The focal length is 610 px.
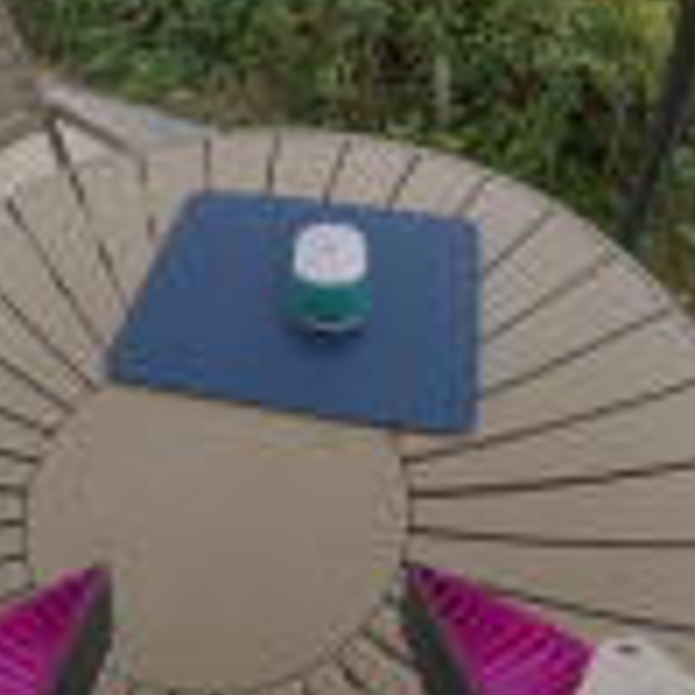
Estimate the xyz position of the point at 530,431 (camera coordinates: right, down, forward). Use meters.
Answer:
(0.123, 0.056, 0.397)

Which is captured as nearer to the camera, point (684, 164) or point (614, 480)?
point (614, 480)

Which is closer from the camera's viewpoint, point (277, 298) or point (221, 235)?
point (277, 298)

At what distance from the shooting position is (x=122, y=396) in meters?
0.401

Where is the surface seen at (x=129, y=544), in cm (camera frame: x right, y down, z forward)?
(-12.7, 11.8, 33.7)

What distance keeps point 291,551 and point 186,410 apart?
0.121 m

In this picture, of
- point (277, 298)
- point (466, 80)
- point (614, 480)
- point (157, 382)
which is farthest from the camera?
point (466, 80)

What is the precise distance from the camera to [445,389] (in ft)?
1.344

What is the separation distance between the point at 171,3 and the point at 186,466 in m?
2.085

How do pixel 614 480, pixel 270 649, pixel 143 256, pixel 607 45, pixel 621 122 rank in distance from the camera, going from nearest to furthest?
1. pixel 270 649
2. pixel 614 480
3. pixel 143 256
4. pixel 607 45
5. pixel 621 122

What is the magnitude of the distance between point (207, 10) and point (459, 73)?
3.016 ft

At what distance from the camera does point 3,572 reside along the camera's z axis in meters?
0.316

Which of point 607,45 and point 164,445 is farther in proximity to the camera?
point 607,45

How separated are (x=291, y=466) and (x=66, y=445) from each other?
0.151 m

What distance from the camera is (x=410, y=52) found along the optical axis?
1578 millimetres

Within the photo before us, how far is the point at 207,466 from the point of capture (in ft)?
1.221

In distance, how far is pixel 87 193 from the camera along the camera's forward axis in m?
0.539

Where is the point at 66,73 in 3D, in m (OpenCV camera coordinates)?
(-1.143, -1.162, 2.201)

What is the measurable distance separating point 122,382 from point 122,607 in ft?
0.527

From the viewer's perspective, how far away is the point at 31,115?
885 mm

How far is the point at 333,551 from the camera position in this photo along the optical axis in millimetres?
342

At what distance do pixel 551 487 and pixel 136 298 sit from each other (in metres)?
0.328

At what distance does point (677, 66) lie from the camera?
670 mm
